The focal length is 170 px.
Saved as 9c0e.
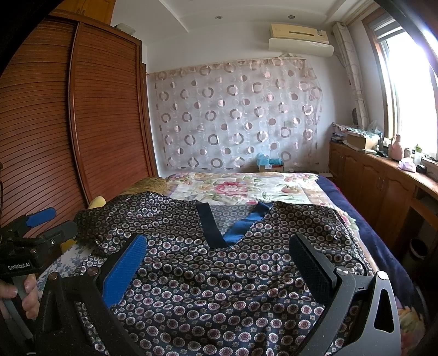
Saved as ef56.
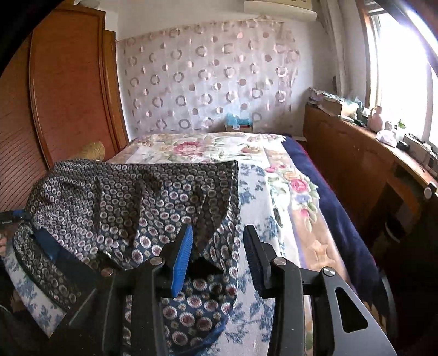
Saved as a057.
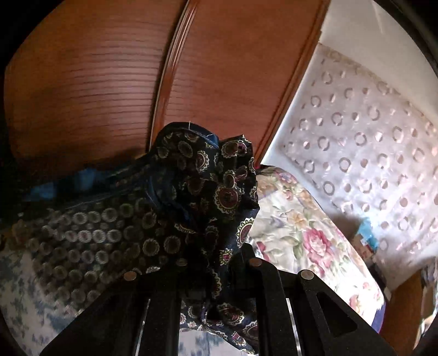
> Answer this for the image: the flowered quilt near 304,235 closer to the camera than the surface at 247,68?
No.
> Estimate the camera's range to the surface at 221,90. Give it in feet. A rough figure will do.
2 feet.
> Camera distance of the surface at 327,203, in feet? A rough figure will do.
5 feet.
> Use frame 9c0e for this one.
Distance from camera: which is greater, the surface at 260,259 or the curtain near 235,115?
The curtain near 235,115.
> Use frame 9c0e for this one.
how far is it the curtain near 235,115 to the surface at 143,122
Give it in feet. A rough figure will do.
4 feet.
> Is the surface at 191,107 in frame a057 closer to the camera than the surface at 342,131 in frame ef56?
Yes.
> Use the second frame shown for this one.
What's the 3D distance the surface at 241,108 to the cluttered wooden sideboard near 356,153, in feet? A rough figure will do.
5 feet.
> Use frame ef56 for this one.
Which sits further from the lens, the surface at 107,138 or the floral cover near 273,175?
The surface at 107,138.
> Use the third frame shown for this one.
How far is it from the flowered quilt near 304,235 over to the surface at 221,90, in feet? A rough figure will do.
3 feet.
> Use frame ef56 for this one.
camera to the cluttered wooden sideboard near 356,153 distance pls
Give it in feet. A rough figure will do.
3 feet.
